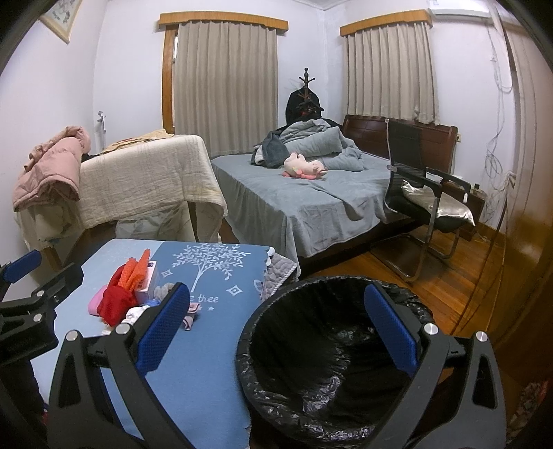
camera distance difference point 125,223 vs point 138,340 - 1.76 metres.
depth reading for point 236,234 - 1.70 metres.
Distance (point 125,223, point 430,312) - 2.43 metres.
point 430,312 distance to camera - 0.30 metres.
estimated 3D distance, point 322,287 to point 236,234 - 1.35 metres.
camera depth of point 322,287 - 0.43 metres.
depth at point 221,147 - 2.64 metres.
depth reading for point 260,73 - 2.41 metres.
